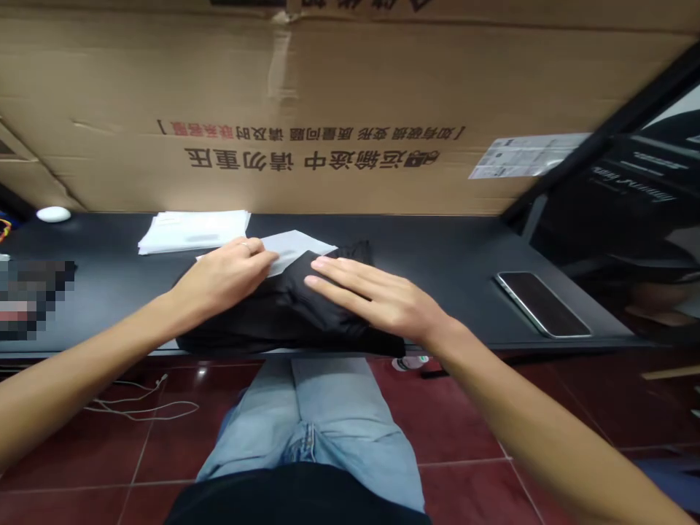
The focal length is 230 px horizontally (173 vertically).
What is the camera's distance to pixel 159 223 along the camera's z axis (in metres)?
0.412

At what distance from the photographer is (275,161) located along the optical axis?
387mm

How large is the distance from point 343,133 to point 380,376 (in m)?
1.243

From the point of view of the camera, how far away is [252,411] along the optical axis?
0.359 meters

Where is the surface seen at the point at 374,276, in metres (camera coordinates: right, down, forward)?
(0.023, 0.019, 0.254)

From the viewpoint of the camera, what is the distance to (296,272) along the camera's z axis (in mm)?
255

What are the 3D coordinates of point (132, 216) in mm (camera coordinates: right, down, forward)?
(-471, -133, 415)

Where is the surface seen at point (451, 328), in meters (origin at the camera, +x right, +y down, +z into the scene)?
(0.103, 0.092, 0.282)

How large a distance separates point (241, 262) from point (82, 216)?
0.513 metres

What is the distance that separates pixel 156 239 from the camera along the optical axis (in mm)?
382

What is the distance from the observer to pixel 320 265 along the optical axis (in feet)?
0.856

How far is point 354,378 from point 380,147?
528mm

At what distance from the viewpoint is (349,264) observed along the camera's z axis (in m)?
0.269

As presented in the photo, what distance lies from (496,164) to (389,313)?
0.520m

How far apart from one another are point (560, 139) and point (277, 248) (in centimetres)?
58.3

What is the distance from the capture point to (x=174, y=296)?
211 mm

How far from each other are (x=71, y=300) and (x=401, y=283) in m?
0.547

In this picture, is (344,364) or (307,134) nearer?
(307,134)

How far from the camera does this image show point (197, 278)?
217mm
